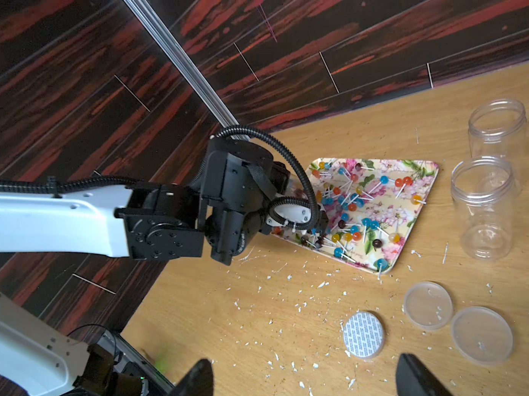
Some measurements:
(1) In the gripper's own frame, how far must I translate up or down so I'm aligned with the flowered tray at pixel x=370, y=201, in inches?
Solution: 3.2 in down.
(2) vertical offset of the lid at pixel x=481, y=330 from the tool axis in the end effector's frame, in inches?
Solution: 5.1 in down.
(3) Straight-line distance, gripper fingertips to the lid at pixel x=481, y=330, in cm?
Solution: 27.0 cm.
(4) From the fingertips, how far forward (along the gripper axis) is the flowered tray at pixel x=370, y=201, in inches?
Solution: 14.6 in.
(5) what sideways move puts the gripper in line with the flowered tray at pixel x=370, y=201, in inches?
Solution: 4.9 in right.
